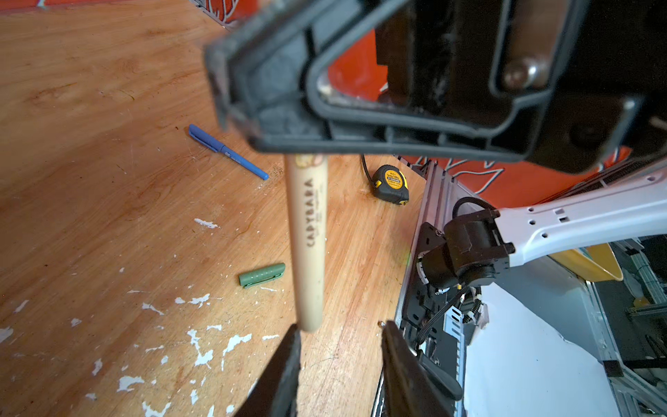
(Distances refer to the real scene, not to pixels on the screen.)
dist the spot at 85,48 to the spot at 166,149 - 8.5 in.
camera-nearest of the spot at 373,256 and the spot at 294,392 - The spot at 294,392.
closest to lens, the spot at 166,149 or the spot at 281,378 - The spot at 281,378.
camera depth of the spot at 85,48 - 14.4 in.
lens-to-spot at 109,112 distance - 13.0 in.
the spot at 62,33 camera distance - 14.3 in.
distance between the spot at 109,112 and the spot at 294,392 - 17.1 in.
